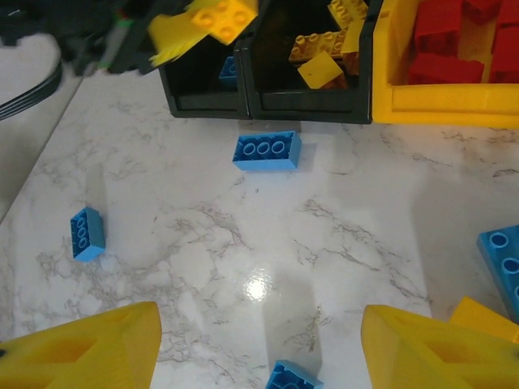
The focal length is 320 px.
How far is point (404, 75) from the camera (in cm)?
27.1
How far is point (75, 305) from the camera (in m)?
0.38
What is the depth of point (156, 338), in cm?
9.0
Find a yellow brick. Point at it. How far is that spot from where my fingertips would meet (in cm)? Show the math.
Where the fingertips would meet: at (261, 320), depth ≈ 9.3 cm
Yellow brick: at (321, 69), depth ≈ 29.7 cm
Ahead = object depth - fingertip depth = 29.7 - 9.3 = 20.4 cm
Right of the fingertips ≈ 5.7 cm
Down from the fingertips ≈ -15.6 cm
Straight-line distance = √(ahead² + right² + down²) = √(20.4² + 5.7² + (-15.6)²) = 26.3 cm
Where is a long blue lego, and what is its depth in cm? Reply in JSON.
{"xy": [498, 245], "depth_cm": 19.3}
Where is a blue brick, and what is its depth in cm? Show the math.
Pixel: (263, 151)
Edges: (234, 153), (300, 150)
Size in pixels = √((300 - 234)² + (153 - 150)²) = 66 px
Real size ≈ 6.7 cm
Depth = focal length · real size / size in pixels = 320 · 6.7 / 66 = 32.5 cm
